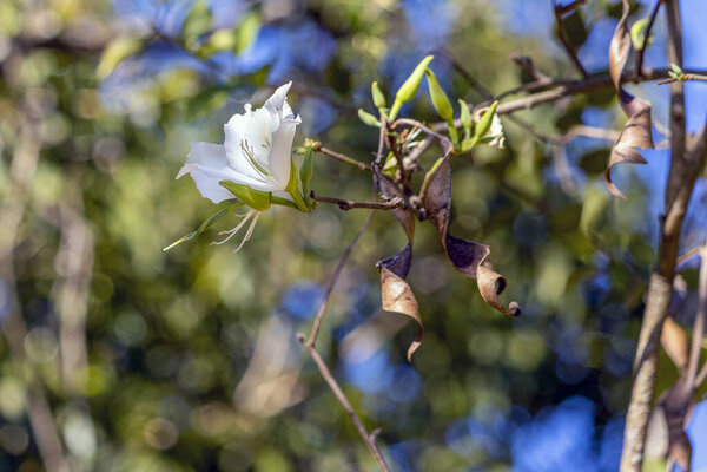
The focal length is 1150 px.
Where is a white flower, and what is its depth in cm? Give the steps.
Pixel: (249, 157)
Opposite edges: (217, 243), (291, 83)
Size in the image = √((291 - 217)² + (243 - 83)²) = 176 px
Physical size ≈ 7.6 cm
Distance = focal length × physical size / size in the image = 1150 × 7.6 / 176 = 49.7 cm
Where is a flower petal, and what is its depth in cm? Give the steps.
Pixel: (216, 171)
Opposite edges: (186, 158), (270, 190)
Size in the image = √((270 - 186)² + (190 - 158)²) = 90 px
Physical size ≈ 3.9 cm
Distance = focal length × physical size / size in the image = 1150 × 3.9 / 90 = 49.8 cm
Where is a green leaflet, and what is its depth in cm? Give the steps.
Pixel: (206, 224)
Opposite edges: (163, 250), (242, 202)
Size in the image = √((242 - 163)² + (250 - 202)²) = 92 px
Physical size ≈ 3.8 cm
Distance = focal length × physical size / size in the image = 1150 × 3.8 / 92 = 47.5 cm
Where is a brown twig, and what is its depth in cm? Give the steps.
Pixel: (334, 282)
Opposite edges: (306, 345), (371, 211)
Size in the image = √((371 - 306)² + (345 - 211)²) = 149 px
Physical size ≈ 7.1 cm
Distance = focal length × physical size / size in the image = 1150 × 7.1 / 149 = 54.8 cm
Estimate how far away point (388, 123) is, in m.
0.499
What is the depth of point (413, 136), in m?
0.528
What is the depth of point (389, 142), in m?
0.499
